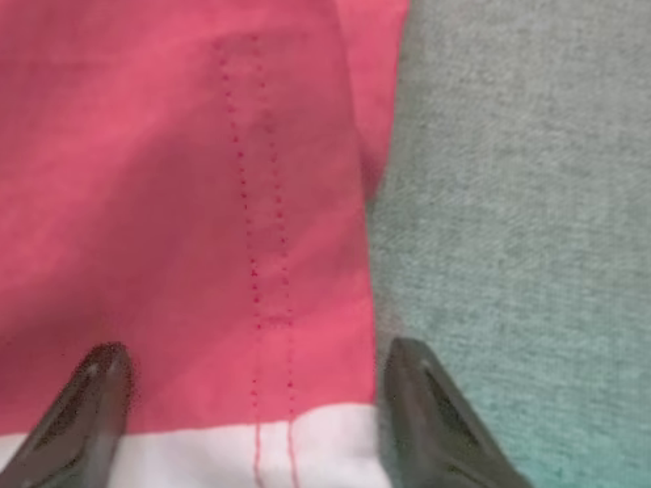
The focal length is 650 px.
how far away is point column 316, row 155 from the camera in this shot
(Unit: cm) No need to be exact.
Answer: 10cm.
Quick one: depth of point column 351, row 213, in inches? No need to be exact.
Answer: Close to 4in.
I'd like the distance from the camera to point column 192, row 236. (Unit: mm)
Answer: It's 96mm away.
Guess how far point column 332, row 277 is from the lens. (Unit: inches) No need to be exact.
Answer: 4in from the camera.
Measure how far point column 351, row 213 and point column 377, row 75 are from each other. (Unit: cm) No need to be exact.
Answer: The distance is about 4cm.
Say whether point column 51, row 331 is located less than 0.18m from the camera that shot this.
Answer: yes
